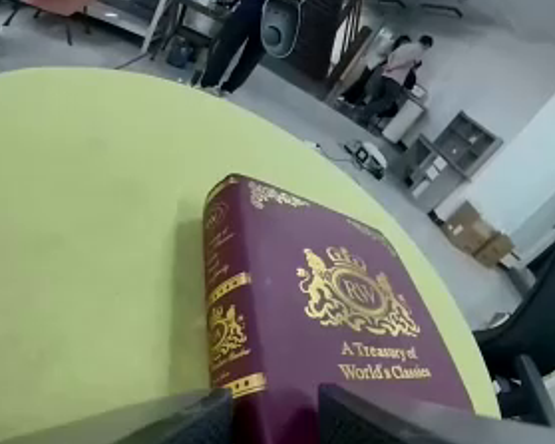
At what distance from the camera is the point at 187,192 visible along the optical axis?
0.221 metres

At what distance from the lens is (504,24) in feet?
10.242

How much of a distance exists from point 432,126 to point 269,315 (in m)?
4.641

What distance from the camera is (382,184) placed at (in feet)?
11.003

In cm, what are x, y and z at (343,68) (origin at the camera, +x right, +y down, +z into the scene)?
(112.1, -263.4, 481.4)

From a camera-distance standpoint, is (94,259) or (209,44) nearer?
(94,259)

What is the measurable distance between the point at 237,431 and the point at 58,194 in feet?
0.520

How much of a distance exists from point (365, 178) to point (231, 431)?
3186 millimetres

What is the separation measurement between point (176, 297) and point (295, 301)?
0.064 metres

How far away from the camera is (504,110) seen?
3011 millimetres

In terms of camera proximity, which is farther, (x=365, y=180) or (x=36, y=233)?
(x=365, y=180)

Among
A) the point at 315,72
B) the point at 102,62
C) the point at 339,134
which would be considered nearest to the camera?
the point at 102,62

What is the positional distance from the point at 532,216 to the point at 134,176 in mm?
4998

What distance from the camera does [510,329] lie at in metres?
0.685

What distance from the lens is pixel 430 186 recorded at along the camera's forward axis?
132.25 inches

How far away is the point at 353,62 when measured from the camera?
15.486 feet

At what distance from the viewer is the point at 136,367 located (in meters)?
0.114

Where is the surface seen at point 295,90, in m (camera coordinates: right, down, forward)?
(0.212, -1.550, 3.392)

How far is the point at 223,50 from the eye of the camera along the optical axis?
7.117ft

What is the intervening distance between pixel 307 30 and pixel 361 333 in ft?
20.787

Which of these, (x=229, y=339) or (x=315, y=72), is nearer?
(x=229, y=339)

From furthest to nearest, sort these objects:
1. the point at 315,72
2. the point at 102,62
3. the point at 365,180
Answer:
the point at 315,72, the point at 365,180, the point at 102,62

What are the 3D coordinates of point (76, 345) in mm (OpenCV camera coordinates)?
(-85, 51, 106)
